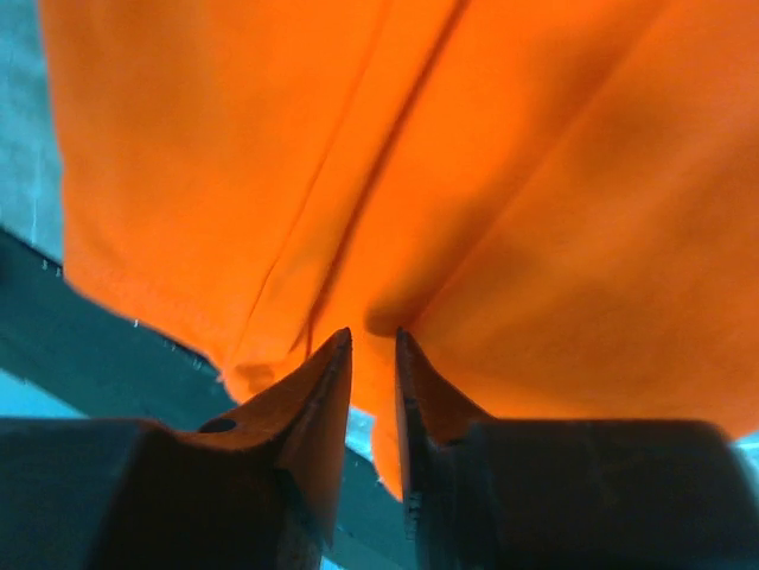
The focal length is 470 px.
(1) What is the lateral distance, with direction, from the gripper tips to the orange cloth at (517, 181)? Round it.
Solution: Right 4 cm.
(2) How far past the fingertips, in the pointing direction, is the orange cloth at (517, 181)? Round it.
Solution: Around 1 cm.
